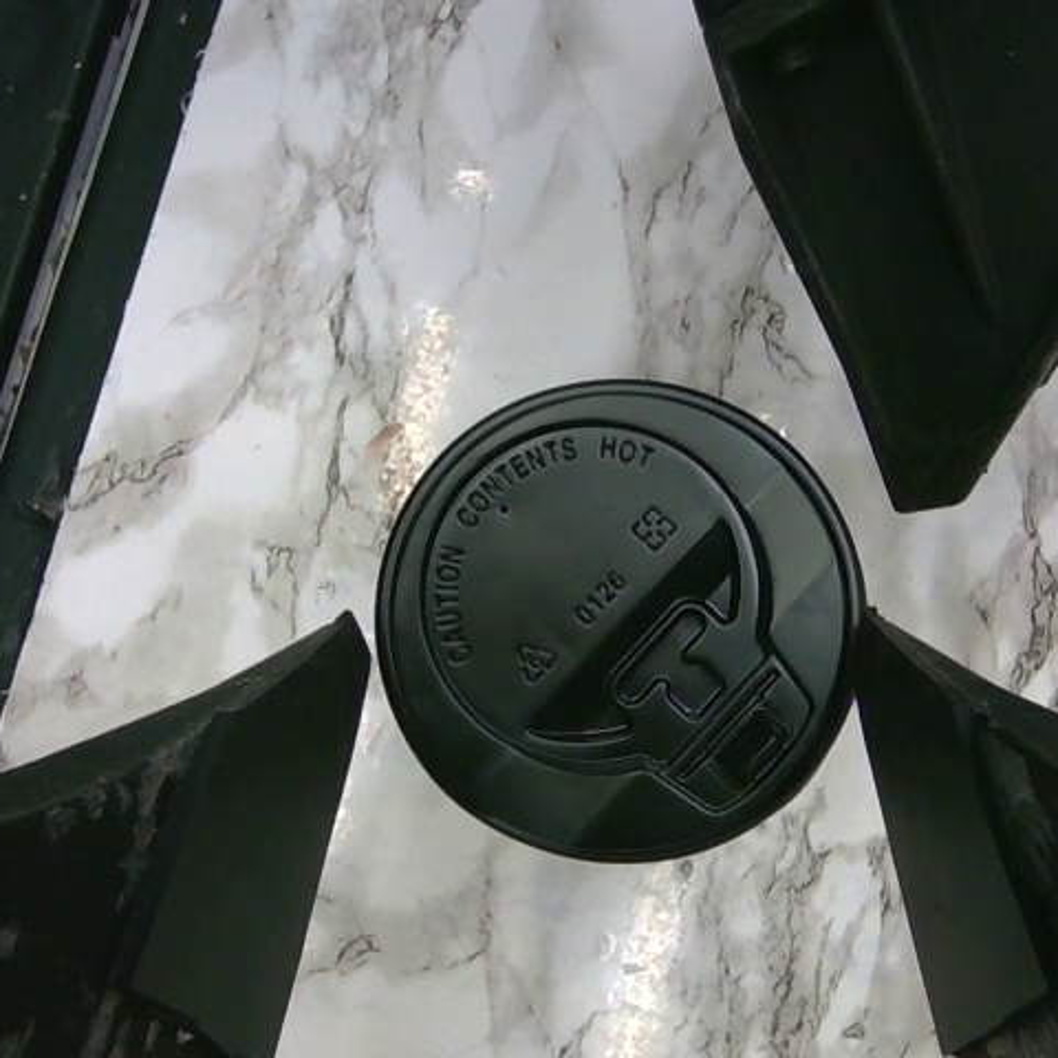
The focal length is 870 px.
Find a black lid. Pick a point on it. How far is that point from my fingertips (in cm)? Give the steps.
Where the fingertips would meet: pixel (605, 648), depth: about 14.9 cm
Black lid: pixel (622, 589), depth: about 14.9 cm
Ahead = object depth - fingertip depth = 14.9 - 14.9 = 0.0 cm
Right of the fingertips: about 0.3 cm
Down from the fingertips: about -1.0 cm
Total distance = sqrt(ahead^2 + right^2 + down^2) = sqrt(0.0^2 + 0.3^2 + (-1.0)^2) = 1.0 cm
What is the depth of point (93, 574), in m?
0.27
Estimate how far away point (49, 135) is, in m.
0.28
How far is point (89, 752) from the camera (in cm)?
9.1
